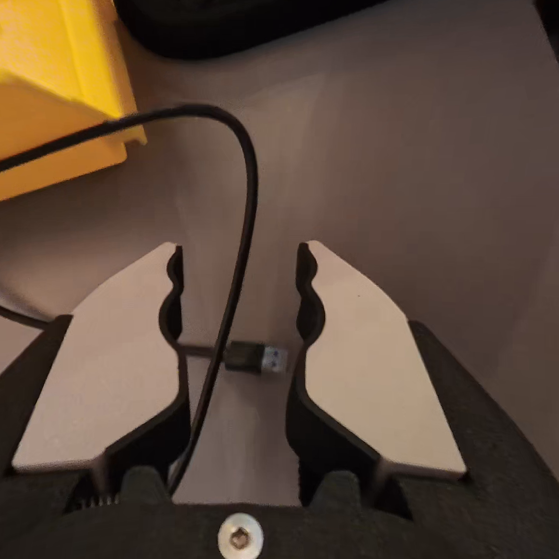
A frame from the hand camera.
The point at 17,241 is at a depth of 19.4 cm.
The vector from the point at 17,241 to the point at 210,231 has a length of 10.7 cm.
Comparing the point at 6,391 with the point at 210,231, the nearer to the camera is the point at 6,391.
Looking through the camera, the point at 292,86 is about 19.5 cm away.
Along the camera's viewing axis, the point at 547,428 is 19.3 cm out.
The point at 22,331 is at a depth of 19.4 cm.
